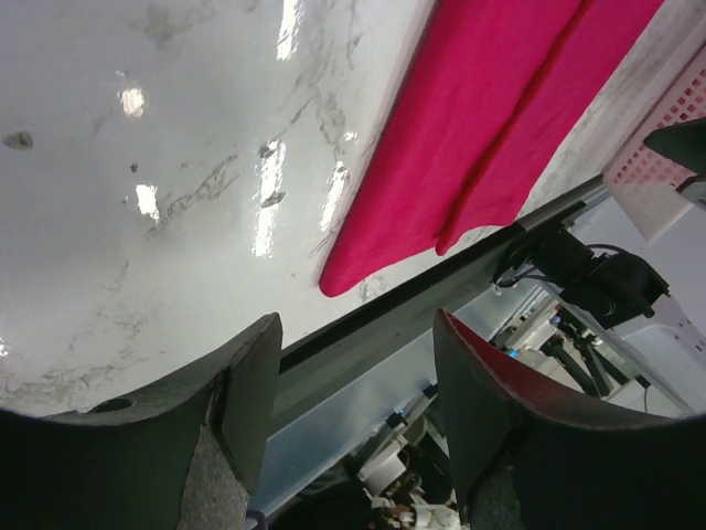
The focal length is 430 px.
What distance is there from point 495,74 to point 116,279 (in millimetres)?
185

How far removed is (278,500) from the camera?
685 millimetres

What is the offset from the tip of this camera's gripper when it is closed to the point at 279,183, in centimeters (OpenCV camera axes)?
(-2.9, -5.1, 1.9)

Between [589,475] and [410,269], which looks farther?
[410,269]

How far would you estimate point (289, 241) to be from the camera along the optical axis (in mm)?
201

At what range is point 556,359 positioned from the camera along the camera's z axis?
147.7 centimetres

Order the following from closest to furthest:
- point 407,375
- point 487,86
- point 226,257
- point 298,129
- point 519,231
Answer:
1. point 298,129
2. point 226,257
3. point 487,86
4. point 519,231
5. point 407,375

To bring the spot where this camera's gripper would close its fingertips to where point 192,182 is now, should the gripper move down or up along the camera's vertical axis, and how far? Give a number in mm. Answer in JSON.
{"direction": "up", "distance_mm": 46}

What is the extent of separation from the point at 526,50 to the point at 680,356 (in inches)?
17.28

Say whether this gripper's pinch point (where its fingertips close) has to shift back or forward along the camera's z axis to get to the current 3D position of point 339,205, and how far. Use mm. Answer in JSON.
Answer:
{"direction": "forward", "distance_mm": 59}

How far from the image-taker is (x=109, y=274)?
14.3 cm

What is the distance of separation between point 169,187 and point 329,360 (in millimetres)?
247

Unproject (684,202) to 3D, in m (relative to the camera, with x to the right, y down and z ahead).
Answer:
(0.365, -0.072, 0.479)

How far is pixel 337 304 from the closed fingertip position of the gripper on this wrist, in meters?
0.143

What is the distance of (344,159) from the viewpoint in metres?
0.185

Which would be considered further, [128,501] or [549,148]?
[549,148]

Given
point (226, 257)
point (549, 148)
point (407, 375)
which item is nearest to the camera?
point (226, 257)

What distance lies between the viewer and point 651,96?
463mm

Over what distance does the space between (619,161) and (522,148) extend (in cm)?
33.0

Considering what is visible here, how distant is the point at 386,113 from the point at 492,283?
42.4cm

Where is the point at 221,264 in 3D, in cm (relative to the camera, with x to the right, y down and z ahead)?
(-5.7, -0.1, 18.0)

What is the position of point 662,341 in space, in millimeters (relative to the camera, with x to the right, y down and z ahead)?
(343, 85, 484)

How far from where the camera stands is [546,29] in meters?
0.207

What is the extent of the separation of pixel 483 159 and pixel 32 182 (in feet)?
0.736

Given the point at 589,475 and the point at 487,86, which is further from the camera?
the point at 487,86

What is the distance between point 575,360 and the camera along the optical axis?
4.746ft

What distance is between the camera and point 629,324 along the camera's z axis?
496mm
